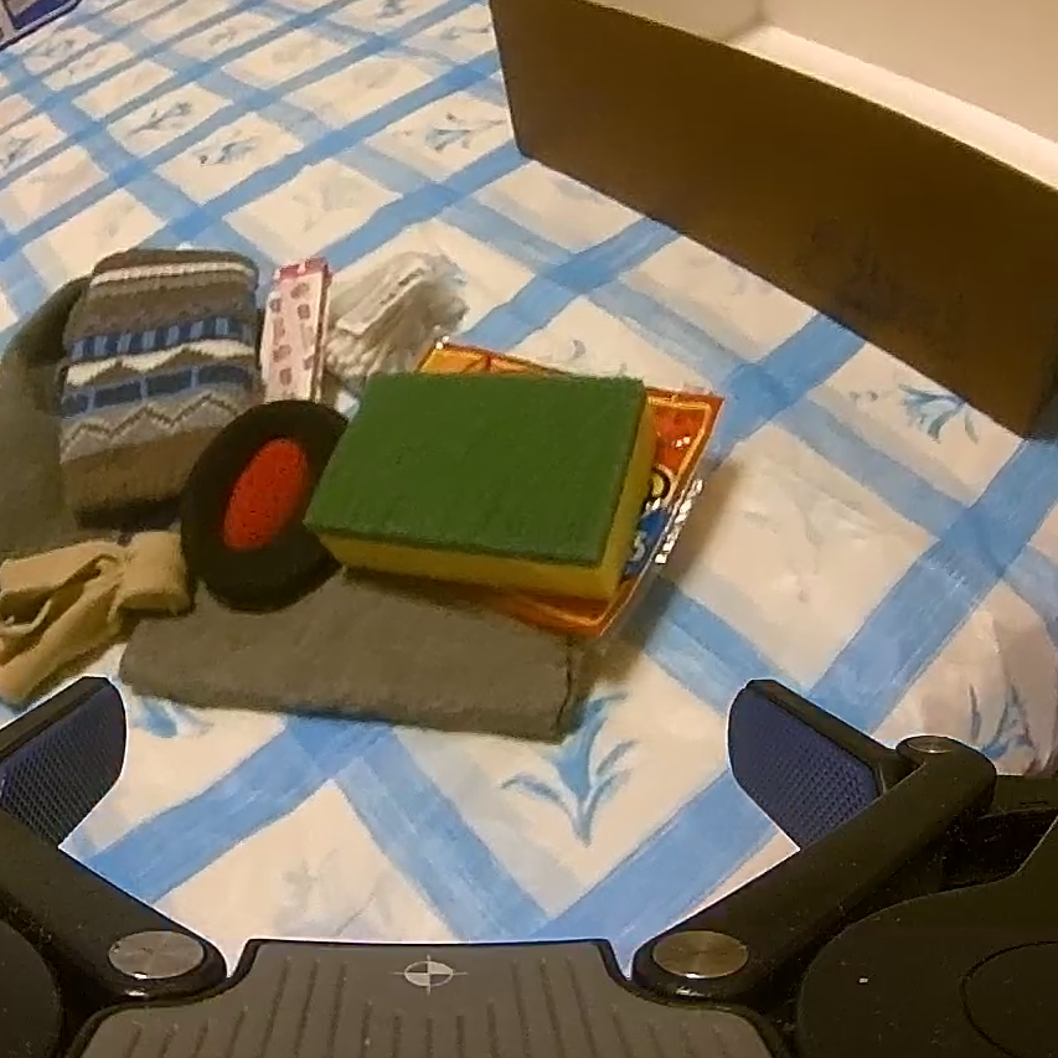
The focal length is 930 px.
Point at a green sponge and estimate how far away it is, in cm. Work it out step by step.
Location: (453, 476)
Opposite edges: (467, 582), (492, 376)
Size in the image = √((492 − 467)² + (582 − 376)²) = 208 px
Physical size ≈ 7.5 cm
Distance = focal length × physical size / size in the image = 930 × 7.5 / 208 = 33.5 cm
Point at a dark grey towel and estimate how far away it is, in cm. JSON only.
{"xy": [377, 650], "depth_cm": 32.5}
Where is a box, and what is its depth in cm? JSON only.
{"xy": [922, 135], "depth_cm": 29.2}
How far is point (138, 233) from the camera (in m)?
0.57
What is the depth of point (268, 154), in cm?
60.0
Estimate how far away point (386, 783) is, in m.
0.30
